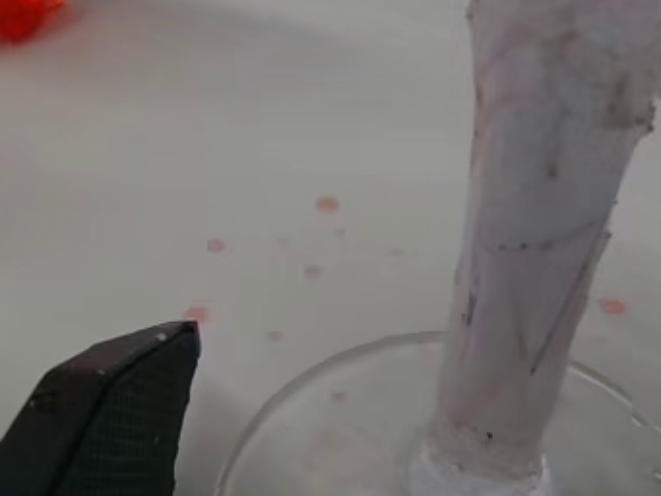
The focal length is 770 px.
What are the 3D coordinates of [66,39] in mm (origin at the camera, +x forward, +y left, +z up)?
(230, 77, 61)

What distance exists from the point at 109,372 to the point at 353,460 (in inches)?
1.82

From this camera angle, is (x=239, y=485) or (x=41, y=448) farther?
(x=239, y=485)

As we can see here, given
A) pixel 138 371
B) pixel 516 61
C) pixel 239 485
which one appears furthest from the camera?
pixel 239 485

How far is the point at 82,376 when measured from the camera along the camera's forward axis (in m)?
0.08

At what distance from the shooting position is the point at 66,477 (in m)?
0.06

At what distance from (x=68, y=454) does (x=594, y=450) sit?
7.5 centimetres

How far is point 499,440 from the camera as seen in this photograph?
0.304ft

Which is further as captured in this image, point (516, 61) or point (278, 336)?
point (278, 336)

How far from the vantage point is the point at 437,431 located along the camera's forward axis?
102 mm

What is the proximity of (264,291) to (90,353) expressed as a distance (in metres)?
0.06

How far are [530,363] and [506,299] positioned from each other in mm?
13

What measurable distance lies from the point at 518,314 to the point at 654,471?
0.05m

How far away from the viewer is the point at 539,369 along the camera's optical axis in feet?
0.27

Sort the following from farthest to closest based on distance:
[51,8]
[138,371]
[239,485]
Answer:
[51,8] > [239,485] > [138,371]

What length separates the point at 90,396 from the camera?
0.07 m

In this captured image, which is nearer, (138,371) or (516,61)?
(516,61)

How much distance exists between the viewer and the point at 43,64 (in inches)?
8.56

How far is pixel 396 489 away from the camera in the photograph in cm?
10.6

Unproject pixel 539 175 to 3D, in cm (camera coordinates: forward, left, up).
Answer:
(6.5, -1.8, 0.6)

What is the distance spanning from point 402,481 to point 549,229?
0.05 metres

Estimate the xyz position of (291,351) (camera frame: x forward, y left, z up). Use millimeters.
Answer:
(129, 7, -18)

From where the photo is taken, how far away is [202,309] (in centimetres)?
13.8
